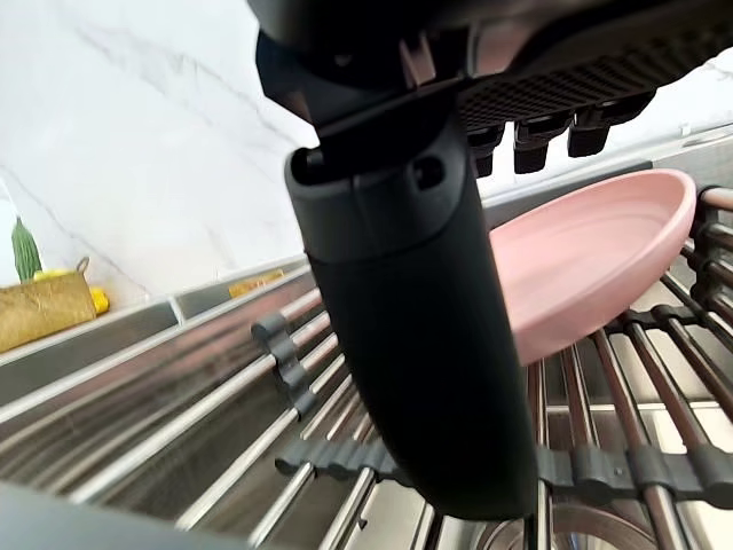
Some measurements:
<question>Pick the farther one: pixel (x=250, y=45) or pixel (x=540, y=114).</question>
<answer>pixel (x=250, y=45)</answer>
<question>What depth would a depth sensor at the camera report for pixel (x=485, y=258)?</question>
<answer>4.6 cm</answer>
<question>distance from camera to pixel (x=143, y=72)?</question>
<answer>46.5 cm</answer>
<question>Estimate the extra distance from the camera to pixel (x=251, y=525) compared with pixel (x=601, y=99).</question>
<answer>5.7 cm</answer>
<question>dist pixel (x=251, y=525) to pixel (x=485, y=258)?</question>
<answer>13.2 cm</answer>
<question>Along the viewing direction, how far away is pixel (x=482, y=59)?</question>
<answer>4.5 cm</answer>
